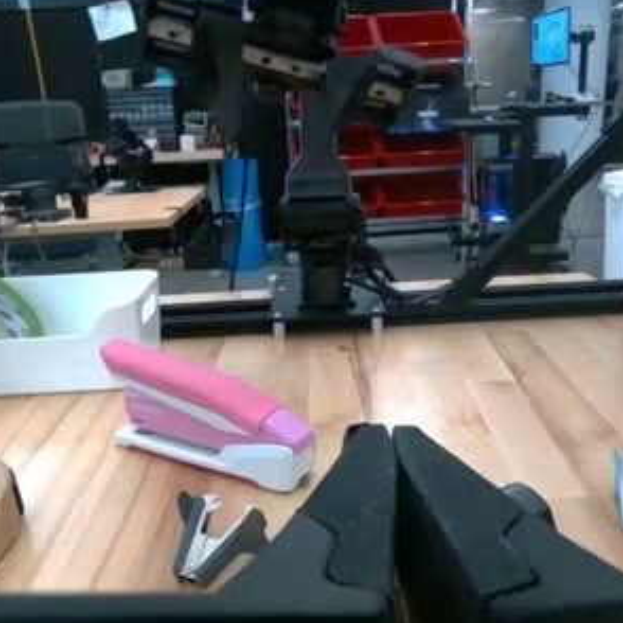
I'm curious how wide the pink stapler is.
About 67 millimetres
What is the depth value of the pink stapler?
About 473 millimetres
